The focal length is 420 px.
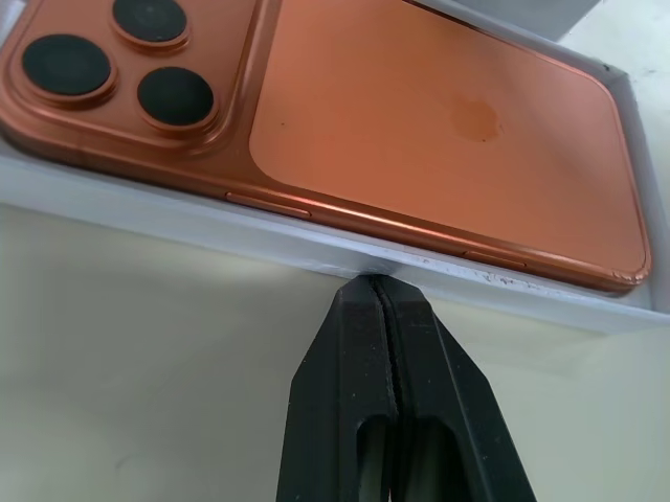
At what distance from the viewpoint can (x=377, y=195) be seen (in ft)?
0.290

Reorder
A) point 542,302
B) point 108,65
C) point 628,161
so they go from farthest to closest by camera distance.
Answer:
point 628,161, point 542,302, point 108,65

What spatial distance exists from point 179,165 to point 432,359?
0.056 m

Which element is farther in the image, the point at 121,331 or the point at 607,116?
the point at 607,116

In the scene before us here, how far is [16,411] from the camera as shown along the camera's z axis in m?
0.076

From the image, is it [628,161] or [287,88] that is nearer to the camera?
[287,88]

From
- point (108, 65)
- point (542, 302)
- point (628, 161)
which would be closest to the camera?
point (108, 65)

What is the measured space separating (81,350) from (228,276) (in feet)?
0.108

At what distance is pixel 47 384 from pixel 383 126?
3.51 inches

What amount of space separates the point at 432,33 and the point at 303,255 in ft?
0.255

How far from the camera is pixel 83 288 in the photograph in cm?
8.6

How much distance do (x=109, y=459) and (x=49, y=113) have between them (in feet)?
0.212

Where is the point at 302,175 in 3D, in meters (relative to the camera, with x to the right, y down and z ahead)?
(-0.007, -0.016, 0.085)

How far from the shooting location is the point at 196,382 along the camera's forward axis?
0.086 m

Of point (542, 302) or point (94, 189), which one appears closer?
point (94, 189)

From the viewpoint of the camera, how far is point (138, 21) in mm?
82

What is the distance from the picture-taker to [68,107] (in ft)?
0.237

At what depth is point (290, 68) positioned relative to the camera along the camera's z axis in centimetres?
9.4

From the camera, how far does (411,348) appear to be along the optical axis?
6.6 centimetres

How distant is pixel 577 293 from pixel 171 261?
0.097m

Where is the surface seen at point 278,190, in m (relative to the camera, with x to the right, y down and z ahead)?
(-0.011, -0.012, 0.081)

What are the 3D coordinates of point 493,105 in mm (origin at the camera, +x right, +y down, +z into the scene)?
(44, -41, 115)

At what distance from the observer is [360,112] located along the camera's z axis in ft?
0.317
